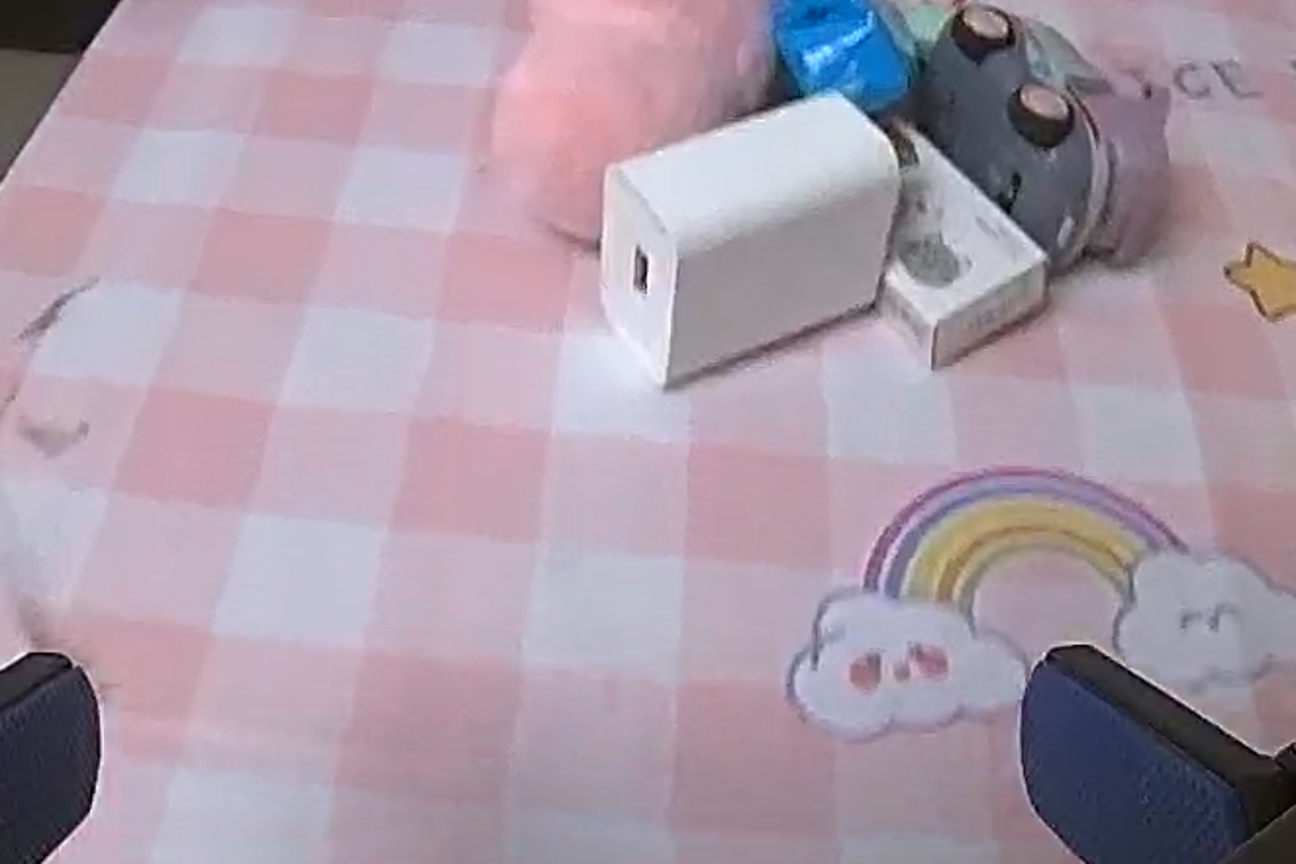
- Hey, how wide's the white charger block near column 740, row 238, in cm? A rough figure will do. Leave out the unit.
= 6
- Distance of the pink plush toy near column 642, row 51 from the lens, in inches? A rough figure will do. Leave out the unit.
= 12
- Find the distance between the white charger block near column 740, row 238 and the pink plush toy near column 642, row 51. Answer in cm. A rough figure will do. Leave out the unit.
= 5
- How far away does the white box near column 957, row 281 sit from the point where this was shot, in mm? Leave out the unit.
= 292
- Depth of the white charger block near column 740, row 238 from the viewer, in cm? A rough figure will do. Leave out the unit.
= 27
